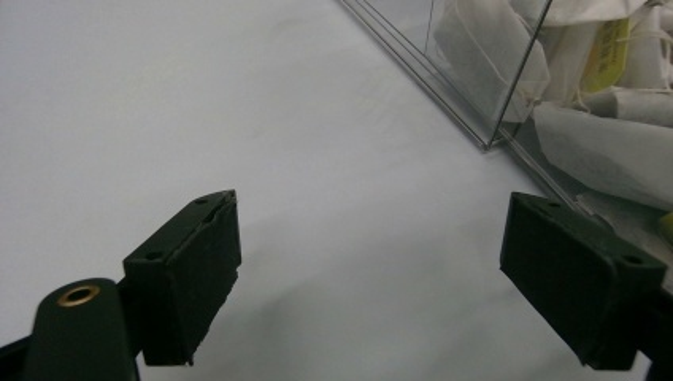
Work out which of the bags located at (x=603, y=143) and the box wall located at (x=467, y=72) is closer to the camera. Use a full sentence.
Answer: Weighing the bags located at (x=603, y=143) against the box wall located at (x=467, y=72) for camera distance, the nearer is the bags.
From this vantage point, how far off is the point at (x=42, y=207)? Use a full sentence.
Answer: The camera sees the point at (x=42, y=207) at a depth of 14.5 cm.
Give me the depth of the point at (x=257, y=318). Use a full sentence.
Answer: The estimated depth of the point at (x=257, y=318) from the camera is 11.3 cm.
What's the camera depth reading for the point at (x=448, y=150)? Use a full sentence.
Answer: The point at (x=448, y=150) has a depth from the camera of 15.0 cm.
